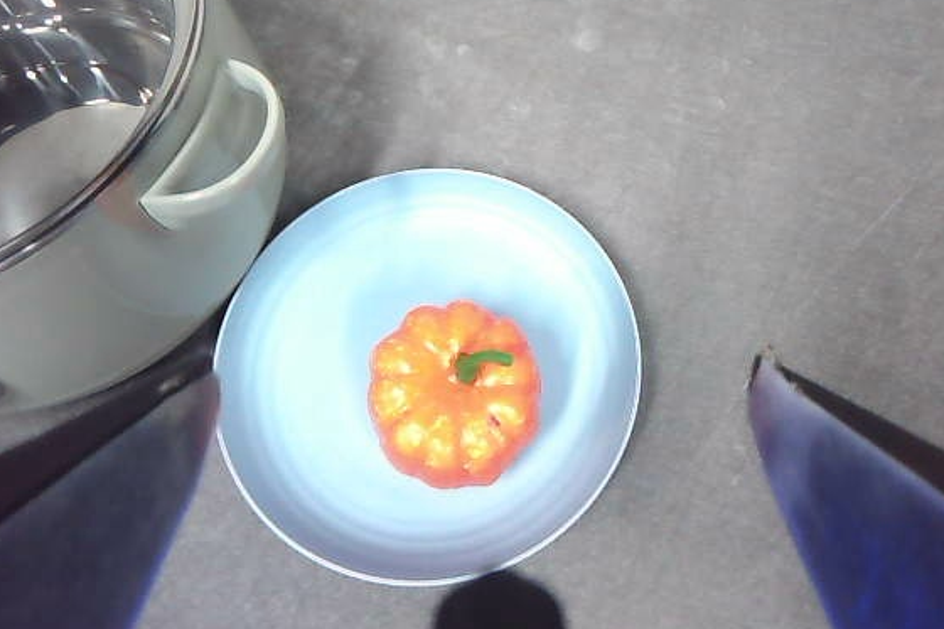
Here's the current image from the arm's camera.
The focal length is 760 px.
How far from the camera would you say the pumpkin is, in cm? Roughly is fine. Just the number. 31
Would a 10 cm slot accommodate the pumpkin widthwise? yep
